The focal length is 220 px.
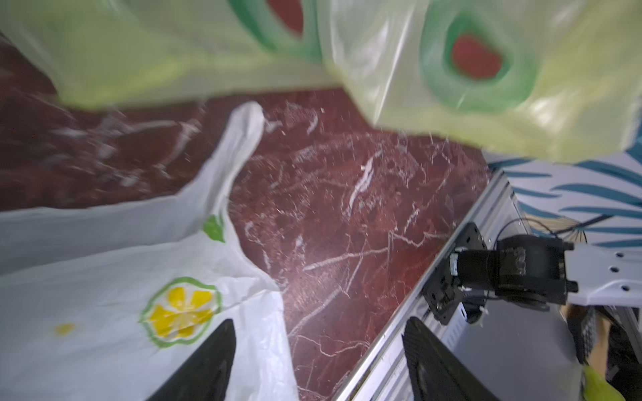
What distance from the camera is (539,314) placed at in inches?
21.18

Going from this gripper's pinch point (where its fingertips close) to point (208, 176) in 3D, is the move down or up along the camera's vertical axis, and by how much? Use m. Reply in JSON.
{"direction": "up", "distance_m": 0.073}

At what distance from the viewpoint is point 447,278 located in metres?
0.388

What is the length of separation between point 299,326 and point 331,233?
0.369 feet

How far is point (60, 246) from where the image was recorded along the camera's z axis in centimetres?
17.9

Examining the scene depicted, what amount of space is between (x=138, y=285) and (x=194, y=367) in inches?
6.38

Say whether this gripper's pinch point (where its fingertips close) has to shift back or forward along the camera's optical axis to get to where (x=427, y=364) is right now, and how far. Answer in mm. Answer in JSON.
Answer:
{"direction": "back", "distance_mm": 19}

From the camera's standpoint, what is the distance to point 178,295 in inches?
7.32

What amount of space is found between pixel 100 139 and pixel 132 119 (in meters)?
0.032

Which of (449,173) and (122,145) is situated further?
(449,173)

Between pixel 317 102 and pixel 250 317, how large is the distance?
27.1cm

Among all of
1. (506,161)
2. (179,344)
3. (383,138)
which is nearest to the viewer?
(179,344)

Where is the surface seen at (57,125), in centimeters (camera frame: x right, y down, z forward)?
(-22.5, -6.0, 19.2)

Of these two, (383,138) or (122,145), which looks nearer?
(122,145)

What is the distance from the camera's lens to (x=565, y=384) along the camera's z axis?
0.543m

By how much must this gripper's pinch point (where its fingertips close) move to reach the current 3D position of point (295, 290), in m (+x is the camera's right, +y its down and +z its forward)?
(-0.030, 0.052, 0.174)

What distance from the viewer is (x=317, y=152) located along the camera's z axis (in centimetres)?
31.7

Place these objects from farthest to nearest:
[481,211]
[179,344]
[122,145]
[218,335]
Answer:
1. [481,211]
2. [122,145]
3. [179,344]
4. [218,335]

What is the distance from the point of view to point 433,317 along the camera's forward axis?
0.371m

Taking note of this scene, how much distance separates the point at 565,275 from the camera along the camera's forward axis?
27.6 centimetres

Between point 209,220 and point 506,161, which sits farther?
point 506,161

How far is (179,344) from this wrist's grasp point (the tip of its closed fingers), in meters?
0.160

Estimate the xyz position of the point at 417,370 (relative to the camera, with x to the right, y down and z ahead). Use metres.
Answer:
(0.036, 0.060, 0.084)

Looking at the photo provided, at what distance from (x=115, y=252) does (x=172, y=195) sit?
0.062 meters

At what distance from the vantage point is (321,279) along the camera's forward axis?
0.947 feet

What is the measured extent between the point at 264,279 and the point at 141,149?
0.168 m

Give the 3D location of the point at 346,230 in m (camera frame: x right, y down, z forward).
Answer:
(0.037, 0.042, 0.319)
